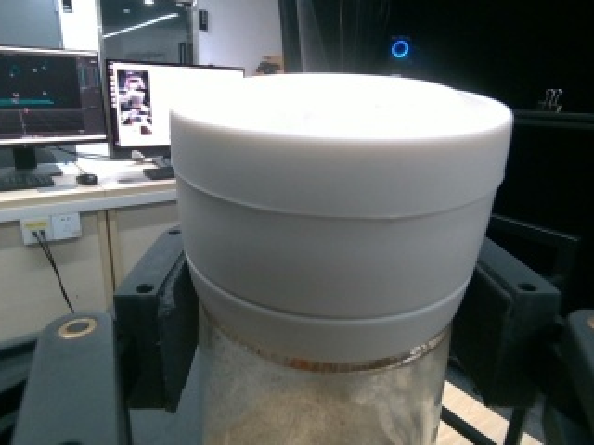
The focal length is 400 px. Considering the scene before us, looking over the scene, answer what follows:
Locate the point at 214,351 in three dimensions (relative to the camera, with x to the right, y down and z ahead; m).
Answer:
(-0.016, 0.025, 0.079)

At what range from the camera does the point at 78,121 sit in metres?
1.562

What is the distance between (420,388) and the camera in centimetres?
7.8

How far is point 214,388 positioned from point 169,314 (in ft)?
0.062

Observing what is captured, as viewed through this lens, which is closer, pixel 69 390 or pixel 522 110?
pixel 69 390

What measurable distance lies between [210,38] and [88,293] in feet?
9.917

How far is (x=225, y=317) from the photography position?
72mm

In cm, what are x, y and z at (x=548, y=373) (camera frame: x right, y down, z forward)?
(4.5, 2.7, 7.5)

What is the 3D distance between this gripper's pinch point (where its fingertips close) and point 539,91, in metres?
1.260

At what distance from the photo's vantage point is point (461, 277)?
72mm

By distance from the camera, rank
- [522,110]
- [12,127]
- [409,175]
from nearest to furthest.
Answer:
[409,175], [522,110], [12,127]

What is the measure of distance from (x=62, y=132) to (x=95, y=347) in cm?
175.7

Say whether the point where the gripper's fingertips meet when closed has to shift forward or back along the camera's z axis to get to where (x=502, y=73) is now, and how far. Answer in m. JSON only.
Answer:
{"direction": "forward", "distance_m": 1.077}

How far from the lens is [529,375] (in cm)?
7.9

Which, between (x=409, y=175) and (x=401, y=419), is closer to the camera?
(x=409, y=175)

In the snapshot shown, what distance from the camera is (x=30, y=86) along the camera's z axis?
4.693 ft

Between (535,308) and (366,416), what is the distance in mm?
37

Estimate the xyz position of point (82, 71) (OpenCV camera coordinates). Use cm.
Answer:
(-83.6, -59.0, 153.0)

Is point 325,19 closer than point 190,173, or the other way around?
point 190,173

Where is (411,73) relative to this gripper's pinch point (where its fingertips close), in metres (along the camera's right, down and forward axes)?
(0.386, -0.522, 1.291)

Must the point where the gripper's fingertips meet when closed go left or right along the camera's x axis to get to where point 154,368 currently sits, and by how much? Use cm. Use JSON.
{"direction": "left", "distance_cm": 3.1}

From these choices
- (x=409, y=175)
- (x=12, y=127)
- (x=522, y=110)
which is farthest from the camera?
(x=12, y=127)

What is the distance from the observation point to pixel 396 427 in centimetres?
7.6

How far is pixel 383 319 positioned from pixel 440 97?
1.65 inches

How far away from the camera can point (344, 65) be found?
1.481 meters

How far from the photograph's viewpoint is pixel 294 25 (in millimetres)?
1712

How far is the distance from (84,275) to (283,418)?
4.989 feet
